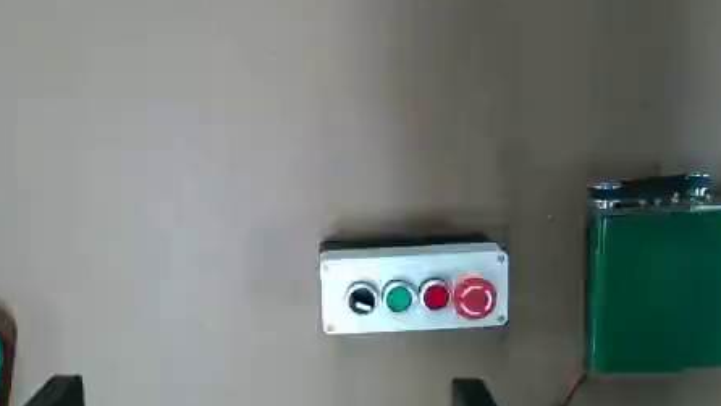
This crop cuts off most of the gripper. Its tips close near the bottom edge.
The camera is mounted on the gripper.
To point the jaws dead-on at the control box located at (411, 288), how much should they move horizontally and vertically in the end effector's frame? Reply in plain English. To center the control box located at (411, 288) on the tool axis, the gripper moves 10 cm to the right and 9 cm down.
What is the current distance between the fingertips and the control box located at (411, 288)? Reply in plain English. The control box located at (411, 288) is located 42 cm from the end effector's fingertips.
